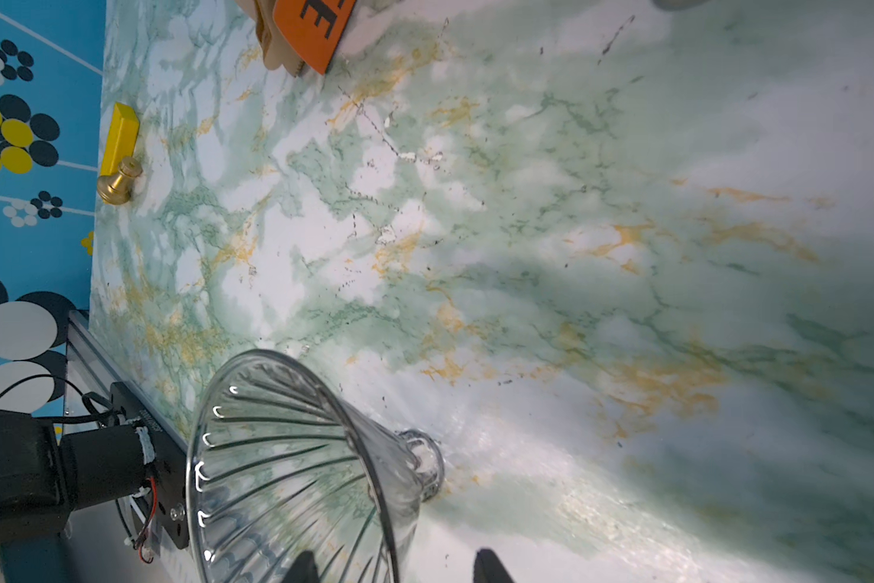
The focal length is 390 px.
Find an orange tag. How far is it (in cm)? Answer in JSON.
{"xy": [324, 28], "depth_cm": 20.1}
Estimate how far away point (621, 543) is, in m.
0.139
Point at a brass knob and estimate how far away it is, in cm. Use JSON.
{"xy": [115, 186], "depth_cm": 39.2}
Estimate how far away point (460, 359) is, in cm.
17.6
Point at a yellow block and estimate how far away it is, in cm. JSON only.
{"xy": [123, 124], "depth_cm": 38.2}
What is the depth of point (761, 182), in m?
0.113
